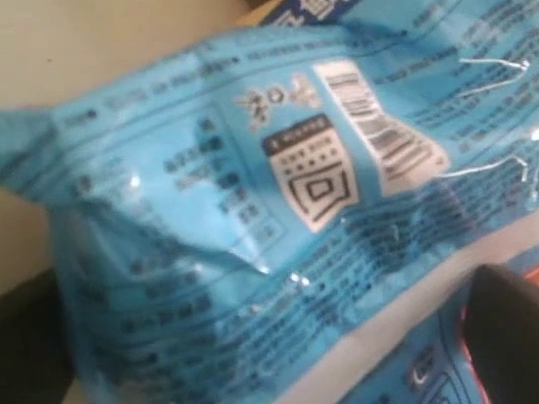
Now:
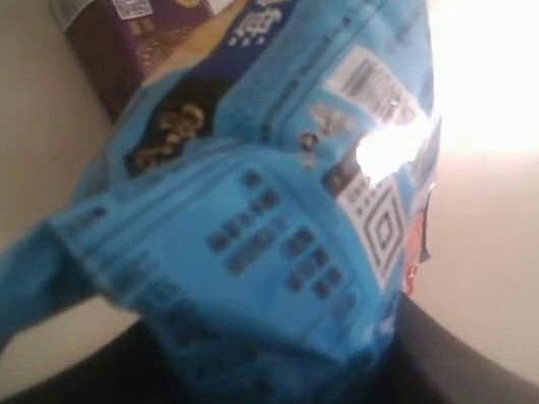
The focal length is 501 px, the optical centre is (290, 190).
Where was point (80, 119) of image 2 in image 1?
hidden
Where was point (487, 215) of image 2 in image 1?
out of view
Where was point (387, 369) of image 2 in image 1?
on the gripper
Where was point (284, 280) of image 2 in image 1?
moved
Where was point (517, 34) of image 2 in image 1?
out of view
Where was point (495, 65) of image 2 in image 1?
out of view
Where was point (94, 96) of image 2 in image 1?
hidden
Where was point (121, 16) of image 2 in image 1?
out of view
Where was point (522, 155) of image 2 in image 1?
out of view
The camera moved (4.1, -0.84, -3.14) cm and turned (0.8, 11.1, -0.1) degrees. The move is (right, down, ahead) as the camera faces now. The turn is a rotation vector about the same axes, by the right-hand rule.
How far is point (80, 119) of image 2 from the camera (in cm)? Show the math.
In image 1: hidden, so can't triangulate
Estimated depth ≈ 20.1 cm
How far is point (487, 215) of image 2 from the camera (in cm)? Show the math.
In image 1: out of view, so can't triangulate
Estimated depth ≈ 38.7 cm
